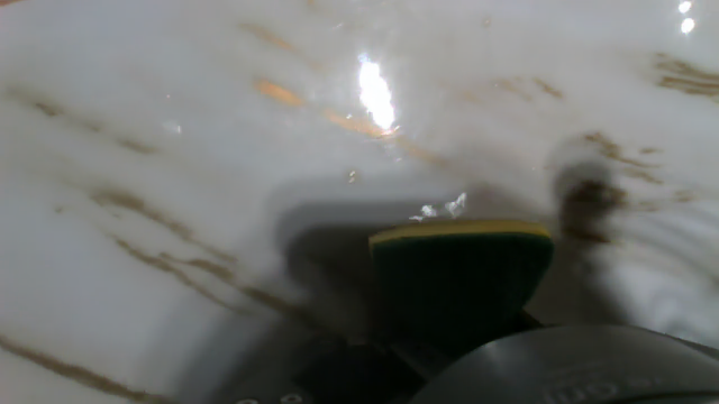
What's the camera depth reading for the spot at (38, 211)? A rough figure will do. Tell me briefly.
Roughly 20 centimetres.

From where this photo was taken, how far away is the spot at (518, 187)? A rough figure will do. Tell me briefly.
21 centimetres.

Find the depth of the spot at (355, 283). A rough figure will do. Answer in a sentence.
The depth is 21 centimetres.

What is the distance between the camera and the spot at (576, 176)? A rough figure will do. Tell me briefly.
Around 21 centimetres.

